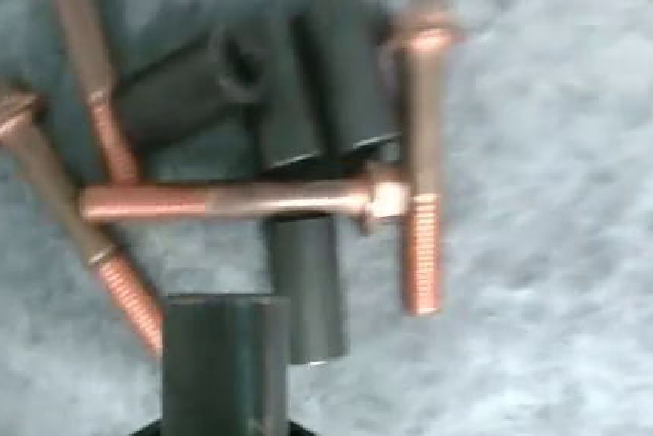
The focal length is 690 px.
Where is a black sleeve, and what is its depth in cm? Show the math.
Position in the image: (225, 373)
Edge pixels: (162, 422), (287, 422)
Apparent size = 287 - 162 = 125 px
Actual size ≈ 2.0 cm
Depth = focal length · actual size / apparent size = 690 · 2.0 / 125 = 11.0 cm
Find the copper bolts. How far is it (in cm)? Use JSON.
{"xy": [241, 204], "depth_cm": 16.3}
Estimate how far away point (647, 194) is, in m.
0.175
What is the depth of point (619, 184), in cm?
17.5
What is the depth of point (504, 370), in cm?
17.7
